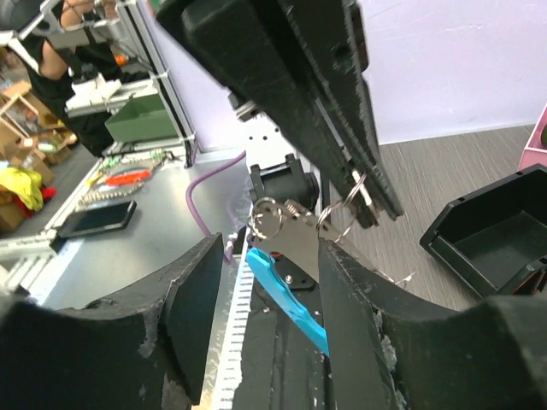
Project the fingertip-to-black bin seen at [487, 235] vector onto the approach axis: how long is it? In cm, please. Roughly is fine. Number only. 18
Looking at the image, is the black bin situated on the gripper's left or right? right
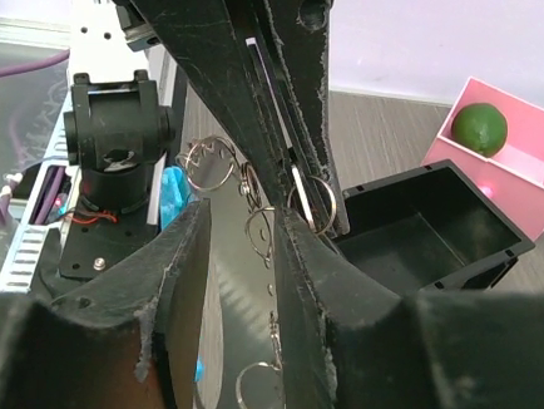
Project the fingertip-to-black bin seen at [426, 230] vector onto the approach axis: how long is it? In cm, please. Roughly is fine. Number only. 20
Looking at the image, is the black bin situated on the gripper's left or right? right
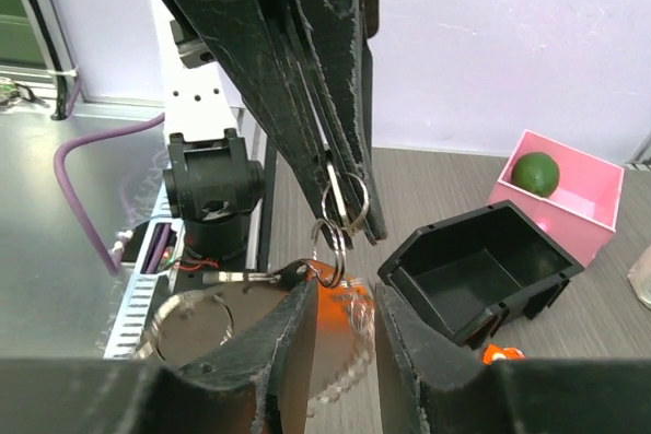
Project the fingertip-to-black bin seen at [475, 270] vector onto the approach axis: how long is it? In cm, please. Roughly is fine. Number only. 23
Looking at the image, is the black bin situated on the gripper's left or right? right
